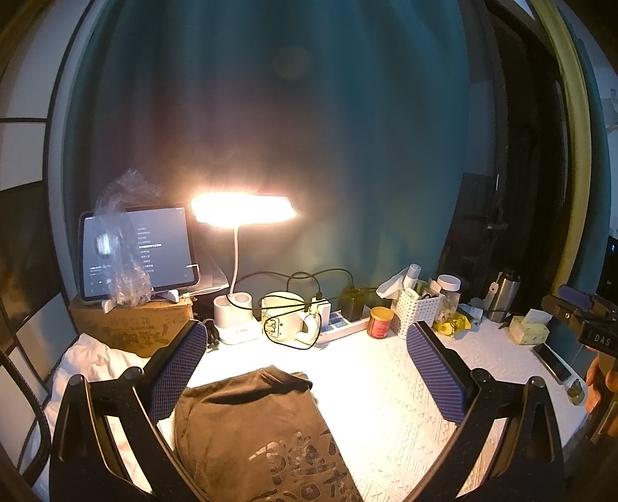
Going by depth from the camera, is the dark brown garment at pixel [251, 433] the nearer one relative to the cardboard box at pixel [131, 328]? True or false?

true

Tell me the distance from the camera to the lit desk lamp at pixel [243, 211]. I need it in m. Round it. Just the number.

0.38

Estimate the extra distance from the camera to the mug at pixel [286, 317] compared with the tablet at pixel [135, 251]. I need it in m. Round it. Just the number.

0.14

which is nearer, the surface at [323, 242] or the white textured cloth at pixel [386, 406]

white textured cloth at pixel [386, 406]

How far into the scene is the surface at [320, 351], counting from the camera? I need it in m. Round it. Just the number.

0.49

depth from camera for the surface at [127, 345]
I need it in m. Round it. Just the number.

0.34

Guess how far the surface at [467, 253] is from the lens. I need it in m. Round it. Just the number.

0.71

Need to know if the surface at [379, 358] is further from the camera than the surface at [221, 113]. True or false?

true

